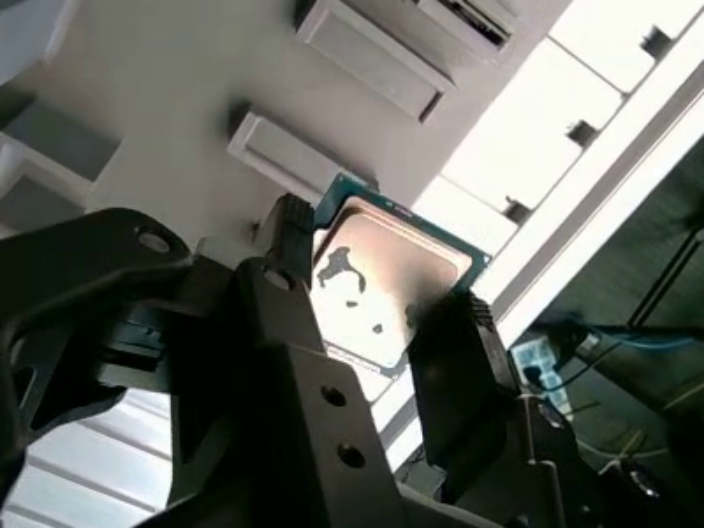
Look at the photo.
real length of the grey moulded fixture plate at <331, 27>?
a. 370 mm
b. 195 mm
c. 54 mm
d. 103 mm
Answer: c
how wide the grey moulded fixture plate at <331, 27> is?
a. 18 mm
b. 38 mm
c. 83 mm
d. 177 mm
Answer: a
Report the depth value at the grey moulded fixture plate at <331, 27>.
a. 164 mm
b. 234 mm
Answer: b
